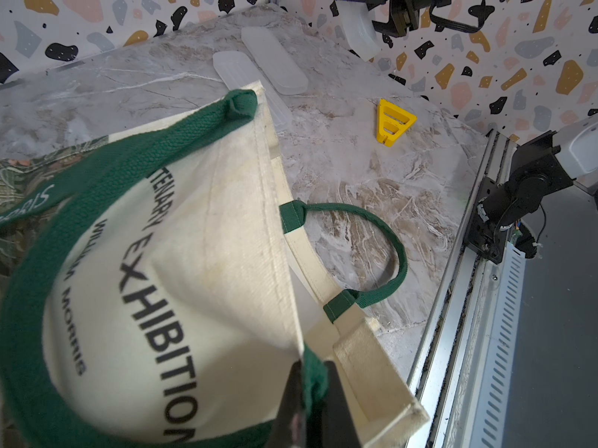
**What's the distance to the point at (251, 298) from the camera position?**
From the viewpoint of this photo, the point at (251, 298) is 10.0 centimeters away.

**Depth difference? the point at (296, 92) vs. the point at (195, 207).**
Behind the point at (195, 207), at a greater camera distance, sits the point at (296, 92), by 42.8 centimeters.

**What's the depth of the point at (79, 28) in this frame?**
Looking through the camera, the point at (79, 28) is about 49.1 centimeters away.

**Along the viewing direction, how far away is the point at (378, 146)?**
By my estimate, the point at (378, 146) is 52.6 centimeters from the camera.

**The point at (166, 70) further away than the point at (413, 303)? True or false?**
true

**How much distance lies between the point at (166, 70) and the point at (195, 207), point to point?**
The segment joining the point at (166, 70) and the point at (195, 207) has a length of 50.5 centimeters.

